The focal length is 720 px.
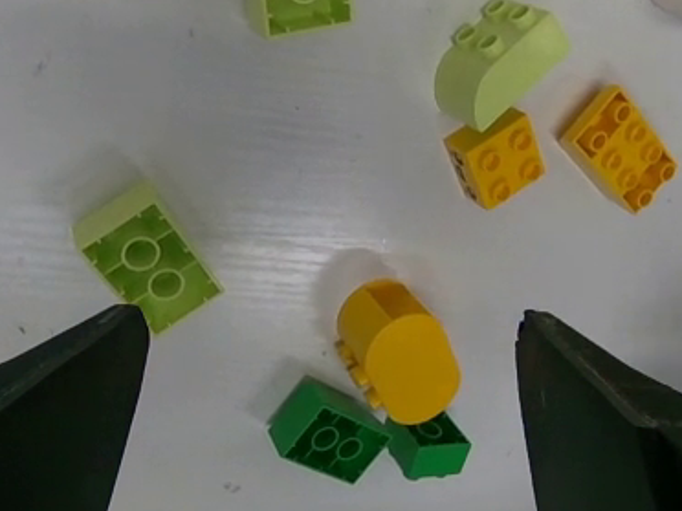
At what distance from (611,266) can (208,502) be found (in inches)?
9.41

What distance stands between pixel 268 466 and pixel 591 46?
0.802 ft

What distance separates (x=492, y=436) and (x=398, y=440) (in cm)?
7.7

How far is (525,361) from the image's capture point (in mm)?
136

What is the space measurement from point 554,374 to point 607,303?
30.2cm

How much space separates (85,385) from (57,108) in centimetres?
14.8

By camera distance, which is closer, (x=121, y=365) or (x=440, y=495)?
(x=121, y=365)

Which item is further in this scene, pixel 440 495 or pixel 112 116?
pixel 440 495

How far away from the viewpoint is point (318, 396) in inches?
12.57

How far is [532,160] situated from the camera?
30.3 centimetres

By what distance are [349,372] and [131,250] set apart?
0.122m

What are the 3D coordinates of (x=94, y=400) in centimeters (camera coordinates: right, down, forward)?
(-4.2, 2.5, 12.3)

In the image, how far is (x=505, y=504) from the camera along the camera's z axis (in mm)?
441

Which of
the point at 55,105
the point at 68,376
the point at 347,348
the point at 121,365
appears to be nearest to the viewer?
the point at 68,376

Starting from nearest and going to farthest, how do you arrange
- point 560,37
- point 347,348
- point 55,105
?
point 55,105
point 560,37
point 347,348

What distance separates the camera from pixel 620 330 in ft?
1.343

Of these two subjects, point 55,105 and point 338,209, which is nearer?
point 55,105

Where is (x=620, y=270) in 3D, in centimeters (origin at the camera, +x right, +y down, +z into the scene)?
(15.1, 0.8, 38.6)

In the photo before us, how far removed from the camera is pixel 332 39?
266mm

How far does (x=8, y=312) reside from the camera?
10.39 inches

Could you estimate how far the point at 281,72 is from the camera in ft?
0.866

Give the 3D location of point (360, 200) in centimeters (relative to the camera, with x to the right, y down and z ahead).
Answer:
(0.8, -2.3, 30.2)

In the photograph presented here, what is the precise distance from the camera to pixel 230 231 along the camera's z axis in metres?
0.285
